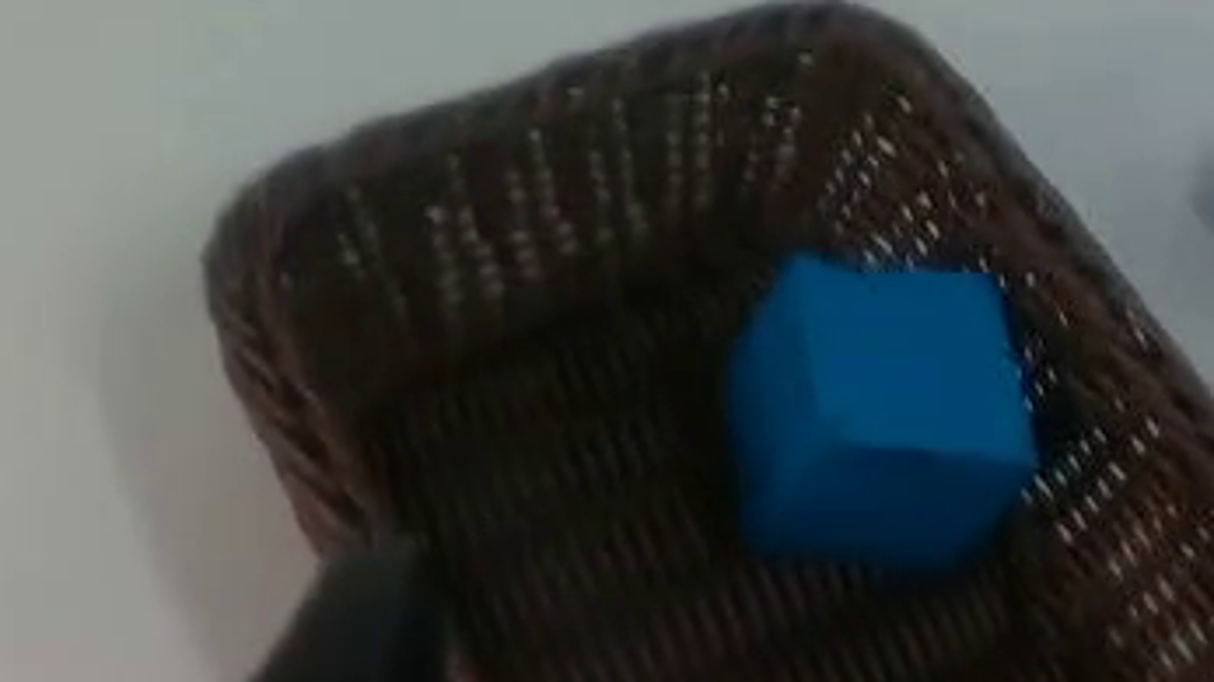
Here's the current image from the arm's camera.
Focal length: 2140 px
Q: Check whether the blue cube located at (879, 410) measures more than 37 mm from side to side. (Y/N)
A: Y
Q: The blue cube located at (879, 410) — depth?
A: 459 mm
